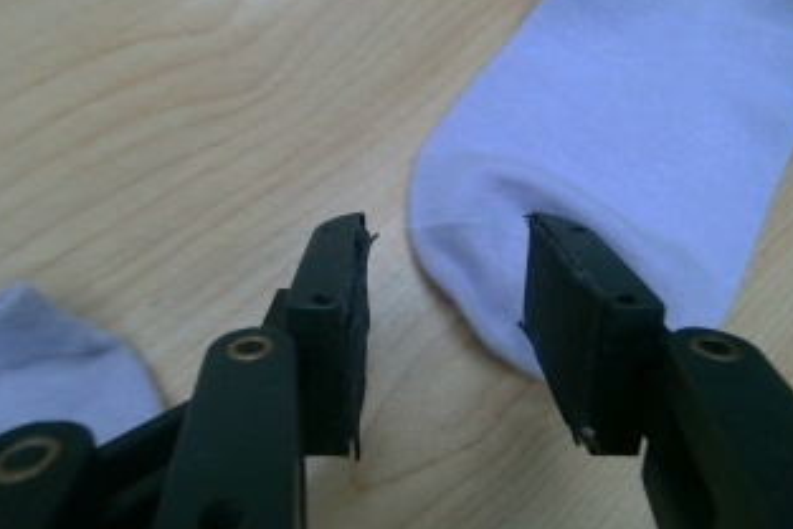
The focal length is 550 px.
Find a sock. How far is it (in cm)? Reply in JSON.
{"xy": [627, 125], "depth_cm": 14.6}
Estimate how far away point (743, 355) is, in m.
0.066
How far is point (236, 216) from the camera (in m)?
0.132
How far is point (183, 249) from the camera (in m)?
0.127
